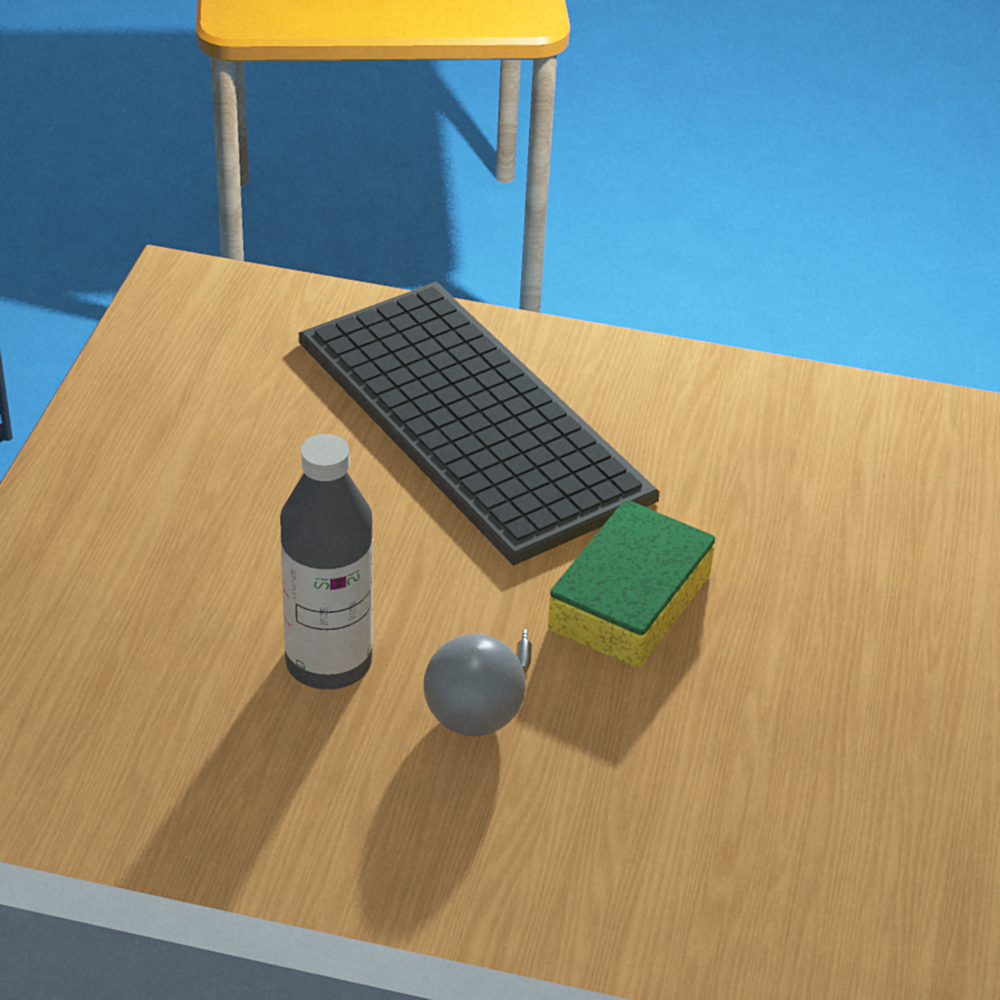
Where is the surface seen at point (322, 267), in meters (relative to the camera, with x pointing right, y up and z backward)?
(-0.241, 0.316, -3.034)

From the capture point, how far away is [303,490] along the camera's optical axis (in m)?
1.40

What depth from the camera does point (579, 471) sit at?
1648 mm

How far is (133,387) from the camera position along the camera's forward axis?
5.650ft

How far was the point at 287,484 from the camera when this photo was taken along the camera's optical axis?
164.6 cm

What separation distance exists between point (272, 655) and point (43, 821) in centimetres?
20.0

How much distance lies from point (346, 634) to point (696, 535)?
26.7 centimetres

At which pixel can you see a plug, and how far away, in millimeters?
(524, 651), 1514 millimeters

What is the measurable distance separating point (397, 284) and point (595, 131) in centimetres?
48.4

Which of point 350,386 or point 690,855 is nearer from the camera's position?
point 690,855

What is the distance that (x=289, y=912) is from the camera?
53.41 inches

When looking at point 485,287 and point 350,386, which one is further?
point 485,287

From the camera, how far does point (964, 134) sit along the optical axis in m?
3.35

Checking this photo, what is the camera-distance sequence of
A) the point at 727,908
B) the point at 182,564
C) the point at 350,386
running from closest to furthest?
the point at 727,908
the point at 182,564
the point at 350,386

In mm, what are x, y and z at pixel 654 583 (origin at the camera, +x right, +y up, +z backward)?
(106, -57, -1528)

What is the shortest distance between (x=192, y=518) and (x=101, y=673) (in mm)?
162

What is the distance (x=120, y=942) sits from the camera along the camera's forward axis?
2.955 feet

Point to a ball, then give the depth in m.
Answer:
(474, 685), 1.424 m

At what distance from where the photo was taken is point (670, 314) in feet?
9.80
